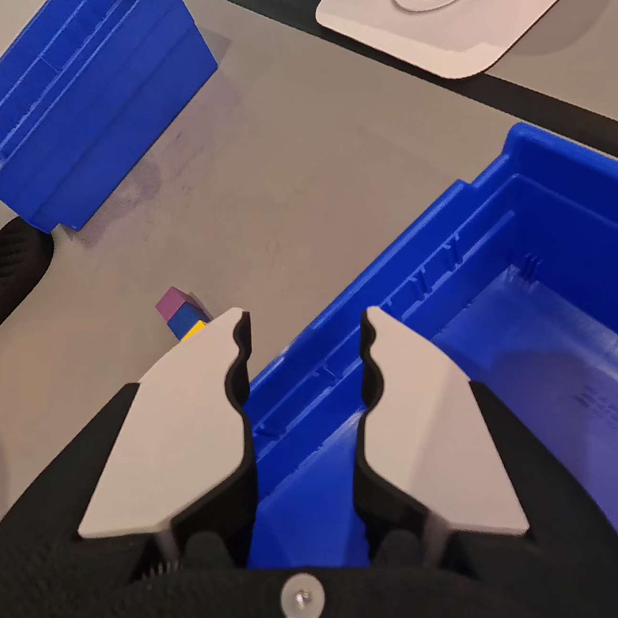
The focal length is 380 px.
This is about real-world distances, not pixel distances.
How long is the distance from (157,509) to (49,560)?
0.63 inches

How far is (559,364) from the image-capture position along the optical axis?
0.720 feet

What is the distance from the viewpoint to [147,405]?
85 mm

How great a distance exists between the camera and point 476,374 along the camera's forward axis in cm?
23.5

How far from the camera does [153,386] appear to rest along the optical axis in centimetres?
9.1

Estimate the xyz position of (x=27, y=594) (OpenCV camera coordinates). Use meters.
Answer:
(-0.040, 0.041, 0.052)

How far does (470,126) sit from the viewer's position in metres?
0.307

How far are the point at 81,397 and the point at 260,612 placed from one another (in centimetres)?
39.7

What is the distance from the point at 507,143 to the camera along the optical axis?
0.179 m

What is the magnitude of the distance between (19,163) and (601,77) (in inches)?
20.06

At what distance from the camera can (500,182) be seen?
0.190 meters

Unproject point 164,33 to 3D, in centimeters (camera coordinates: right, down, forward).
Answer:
(-15.1, -28.2, 41.8)

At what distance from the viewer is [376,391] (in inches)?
3.75

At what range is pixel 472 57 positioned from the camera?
1.067ft

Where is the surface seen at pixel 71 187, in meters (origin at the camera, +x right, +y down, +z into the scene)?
(-0.270, -0.134, 0.445)
